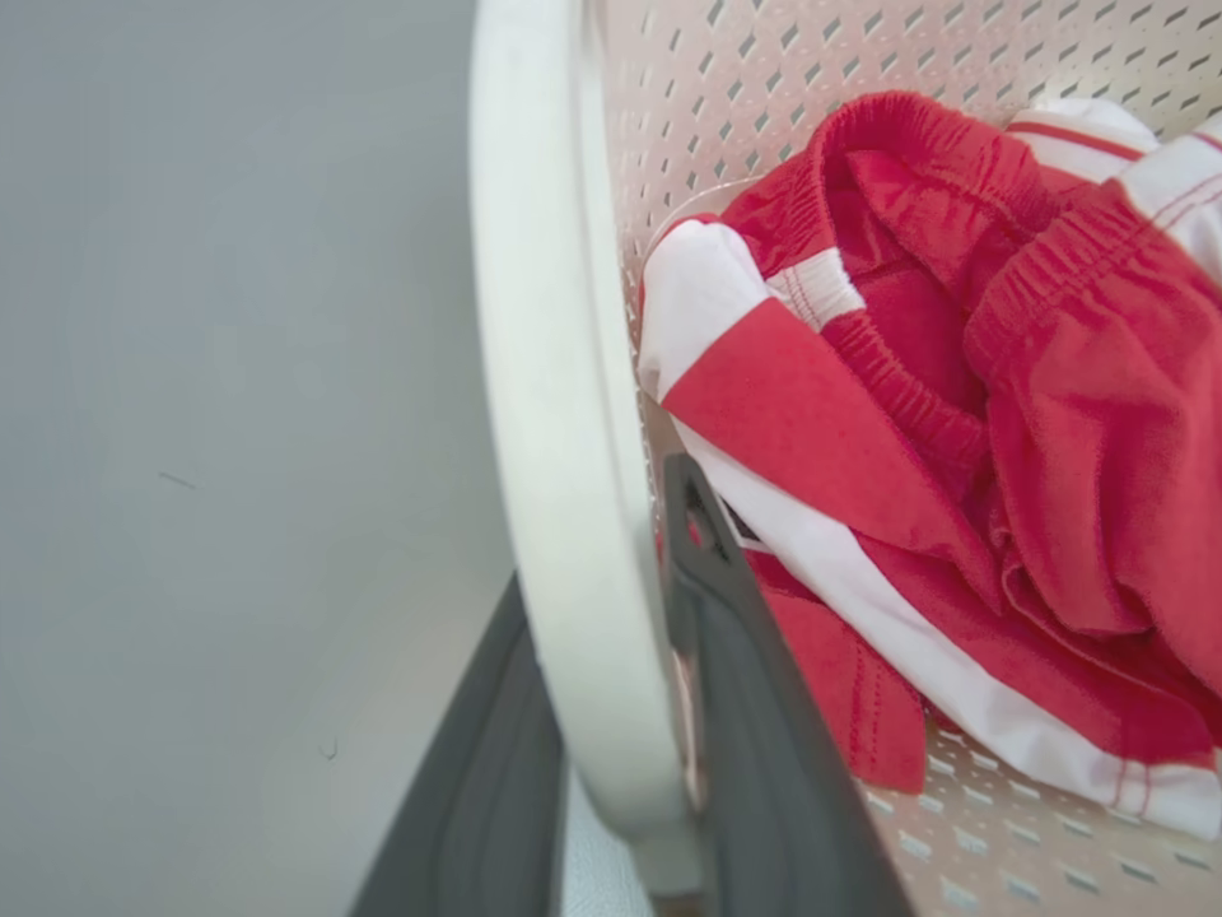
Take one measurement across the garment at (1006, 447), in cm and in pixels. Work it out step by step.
Actual size ≈ 14.1 cm
Edge pixels: (996, 752), (1017, 140)
Size in the image = √((1017 − 996)² + (752 − 140)²) = 612 px
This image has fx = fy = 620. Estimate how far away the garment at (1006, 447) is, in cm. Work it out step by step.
Depth = focal length × actual size ÷ size in the image = 620 × 14.1 ÷ 612 = 14.3 cm
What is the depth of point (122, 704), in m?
0.198
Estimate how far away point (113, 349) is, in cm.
21.1
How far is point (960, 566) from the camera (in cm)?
14.6
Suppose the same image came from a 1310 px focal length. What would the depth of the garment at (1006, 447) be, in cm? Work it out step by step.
Depth = focal length × actual size ÷ size in the image = 1310 × 14.1 ÷ 612 = 30.2 cm
